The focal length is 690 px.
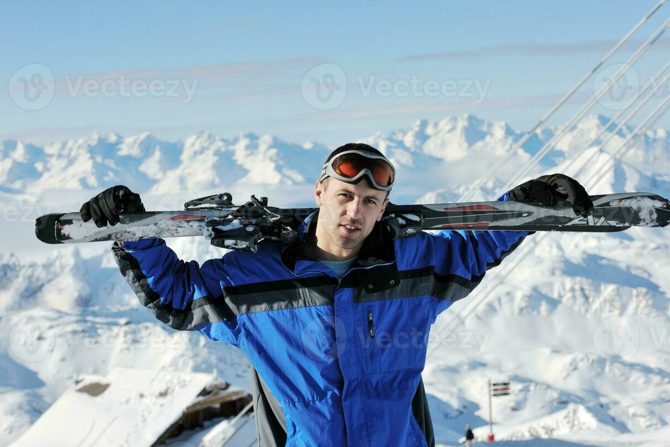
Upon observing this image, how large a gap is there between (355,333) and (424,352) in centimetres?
44

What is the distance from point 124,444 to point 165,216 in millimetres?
21563

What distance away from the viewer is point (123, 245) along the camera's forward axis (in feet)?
12.3

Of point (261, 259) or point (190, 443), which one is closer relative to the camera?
point (261, 259)

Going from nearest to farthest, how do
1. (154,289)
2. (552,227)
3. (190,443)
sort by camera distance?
1. (154,289)
2. (552,227)
3. (190,443)

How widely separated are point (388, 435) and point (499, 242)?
4.33ft

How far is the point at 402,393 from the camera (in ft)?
12.4

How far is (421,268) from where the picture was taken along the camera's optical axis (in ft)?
12.9

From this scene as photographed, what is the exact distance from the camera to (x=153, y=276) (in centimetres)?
367

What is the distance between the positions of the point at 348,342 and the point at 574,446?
50.5ft

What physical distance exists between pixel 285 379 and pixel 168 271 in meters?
0.86

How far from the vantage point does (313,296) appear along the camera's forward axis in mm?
3775

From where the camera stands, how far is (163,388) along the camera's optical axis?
24.9 m

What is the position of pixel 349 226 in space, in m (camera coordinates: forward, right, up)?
(3.77, 0.08, -0.02)

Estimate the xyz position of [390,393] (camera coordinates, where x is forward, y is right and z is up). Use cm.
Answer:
(375, 30, -93)

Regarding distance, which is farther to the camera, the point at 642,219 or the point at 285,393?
the point at 642,219

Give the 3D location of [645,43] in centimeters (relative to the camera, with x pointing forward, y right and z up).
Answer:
(1076, 493, 285)

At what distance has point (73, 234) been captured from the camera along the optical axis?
4.03m

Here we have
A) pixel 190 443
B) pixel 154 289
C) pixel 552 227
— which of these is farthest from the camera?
pixel 190 443

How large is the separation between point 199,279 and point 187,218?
2.00 ft

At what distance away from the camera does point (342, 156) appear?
12.5 ft

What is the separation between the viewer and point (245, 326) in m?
3.76

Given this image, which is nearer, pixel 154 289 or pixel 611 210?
pixel 154 289
